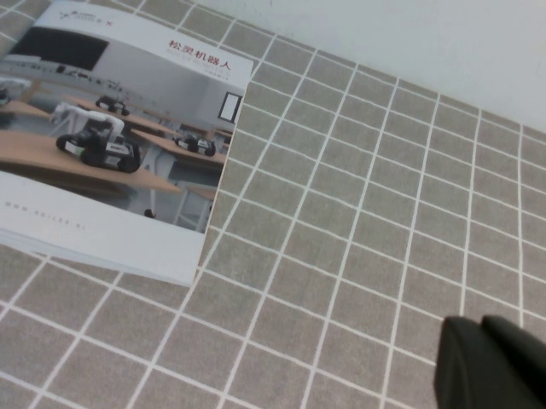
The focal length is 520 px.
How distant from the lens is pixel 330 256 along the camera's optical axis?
1.351ft

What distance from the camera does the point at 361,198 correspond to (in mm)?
461

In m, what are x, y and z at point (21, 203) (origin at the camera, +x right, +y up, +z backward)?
(-0.175, 0.009, -0.367)

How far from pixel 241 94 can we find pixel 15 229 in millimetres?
248

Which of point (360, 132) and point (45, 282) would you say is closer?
point (45, 282)

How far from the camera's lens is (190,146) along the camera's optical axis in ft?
1.467

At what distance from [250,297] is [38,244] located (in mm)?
149

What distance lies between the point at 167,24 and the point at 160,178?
0.222m

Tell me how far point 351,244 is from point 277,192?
75mm

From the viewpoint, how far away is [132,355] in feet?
1.068

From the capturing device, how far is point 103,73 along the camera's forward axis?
0.473m

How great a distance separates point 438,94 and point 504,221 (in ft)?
0.595

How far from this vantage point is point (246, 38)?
1.874 feet

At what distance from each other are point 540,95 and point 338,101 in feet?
0.726

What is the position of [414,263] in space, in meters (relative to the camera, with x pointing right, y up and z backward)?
(0.117, -0.040, -0.427)

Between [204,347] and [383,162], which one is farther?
[383,162]

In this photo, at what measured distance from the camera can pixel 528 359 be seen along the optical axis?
9.4 centimetres

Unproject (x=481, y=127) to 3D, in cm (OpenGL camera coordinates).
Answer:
(23.0, 9.7, -57.1)

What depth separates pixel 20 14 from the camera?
1.651ft

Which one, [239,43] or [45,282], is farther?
[239,43]

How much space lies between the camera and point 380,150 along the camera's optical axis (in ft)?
1.666
